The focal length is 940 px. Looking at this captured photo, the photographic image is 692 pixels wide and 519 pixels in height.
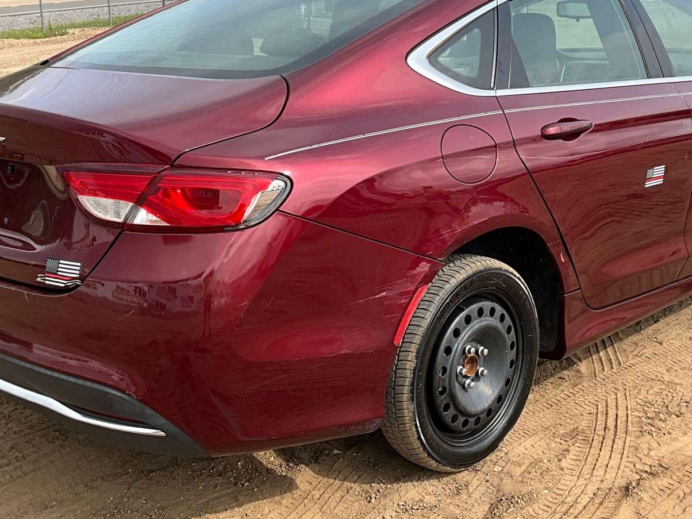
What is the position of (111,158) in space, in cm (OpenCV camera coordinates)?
(-61, -26, 247)

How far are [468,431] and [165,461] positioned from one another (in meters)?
1.09

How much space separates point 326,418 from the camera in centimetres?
275

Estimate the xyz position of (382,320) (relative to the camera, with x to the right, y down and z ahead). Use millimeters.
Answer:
(107, 178, 2749)

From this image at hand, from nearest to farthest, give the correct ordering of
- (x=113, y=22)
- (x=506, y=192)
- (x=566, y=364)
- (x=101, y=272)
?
(x=101, y=272) → (x=506, y=192) → (x=566, y=364) → (x=113, y=22)

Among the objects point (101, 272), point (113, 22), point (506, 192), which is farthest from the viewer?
point (113, 22)

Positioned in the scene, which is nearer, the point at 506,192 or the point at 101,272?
the point at 101,272

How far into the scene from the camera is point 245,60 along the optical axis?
2.98 metres

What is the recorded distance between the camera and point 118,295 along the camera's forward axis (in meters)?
2.46

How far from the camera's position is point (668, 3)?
4.03 metres

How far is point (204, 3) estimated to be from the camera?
3.76 m

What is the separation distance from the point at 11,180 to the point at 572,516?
1990 millimetres

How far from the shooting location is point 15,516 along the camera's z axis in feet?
10.0

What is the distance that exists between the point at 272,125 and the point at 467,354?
104cm

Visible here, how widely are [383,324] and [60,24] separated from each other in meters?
23.0

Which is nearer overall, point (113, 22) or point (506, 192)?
point (506, 192)

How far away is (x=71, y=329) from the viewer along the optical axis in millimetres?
2550

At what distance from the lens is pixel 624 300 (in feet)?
12.0

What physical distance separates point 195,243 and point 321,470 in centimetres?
123

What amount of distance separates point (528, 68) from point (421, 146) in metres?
0.73

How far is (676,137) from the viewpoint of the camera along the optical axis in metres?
3.70

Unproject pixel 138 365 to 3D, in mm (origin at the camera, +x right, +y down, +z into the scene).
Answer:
(-543, 277, 2502)

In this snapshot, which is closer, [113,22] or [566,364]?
[566,364]
